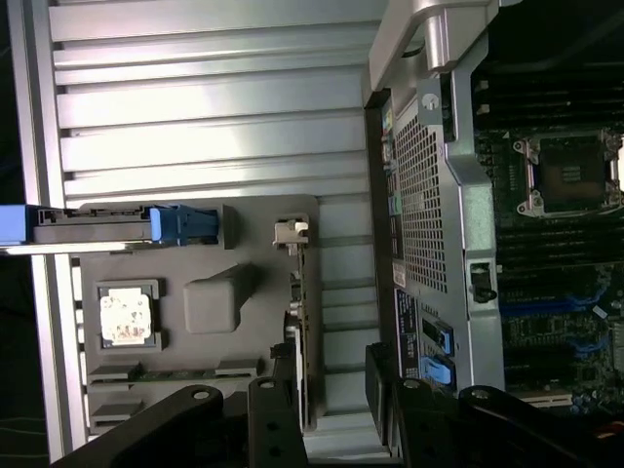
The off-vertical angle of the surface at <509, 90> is 85°.
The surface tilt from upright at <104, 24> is 90°.
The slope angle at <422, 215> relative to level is 90°.
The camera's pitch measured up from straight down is 1°.
